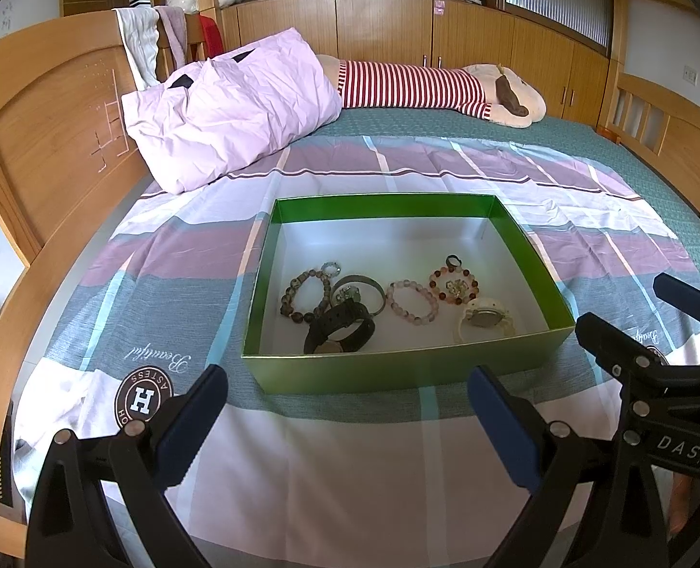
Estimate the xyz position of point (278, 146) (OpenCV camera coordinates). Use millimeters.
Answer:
(-157, -305, 596)

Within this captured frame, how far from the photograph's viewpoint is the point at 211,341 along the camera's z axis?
0.933 ft

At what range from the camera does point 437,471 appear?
19.7 centimetres

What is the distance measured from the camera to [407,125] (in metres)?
0.731

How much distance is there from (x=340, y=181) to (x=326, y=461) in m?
0.436

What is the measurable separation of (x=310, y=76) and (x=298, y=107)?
0.119 m

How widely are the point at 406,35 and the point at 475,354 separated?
122.4 cm

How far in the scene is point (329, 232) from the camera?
0.366 meters

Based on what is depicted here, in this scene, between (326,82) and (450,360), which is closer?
(450,360)

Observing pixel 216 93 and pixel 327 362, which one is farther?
pixel 216 93

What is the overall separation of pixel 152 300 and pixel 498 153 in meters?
0.750

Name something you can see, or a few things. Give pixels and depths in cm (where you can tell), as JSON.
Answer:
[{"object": "pale pink beaded bracelet", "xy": [412, 302]}, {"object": "amber-and-red beaded bracelet", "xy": [453, 283]}, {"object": "crumpled lilac pillow", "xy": [231, 106], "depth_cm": 49.3}, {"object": "black wristwatch", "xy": [339, 331]}, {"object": "wooden headboard", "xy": [42, 135]}, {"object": "cream-coloured wristwatch", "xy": [484, 319], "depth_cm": 27.4}]

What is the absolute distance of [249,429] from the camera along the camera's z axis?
224 millimetres

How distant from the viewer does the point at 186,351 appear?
275 millimetres

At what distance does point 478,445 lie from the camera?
0.685 feet

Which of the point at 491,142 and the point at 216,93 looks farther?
the point at 491,142

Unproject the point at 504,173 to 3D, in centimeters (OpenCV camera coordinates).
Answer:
(32.7, -23.5, 53.8)

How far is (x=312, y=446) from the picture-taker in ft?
0.709
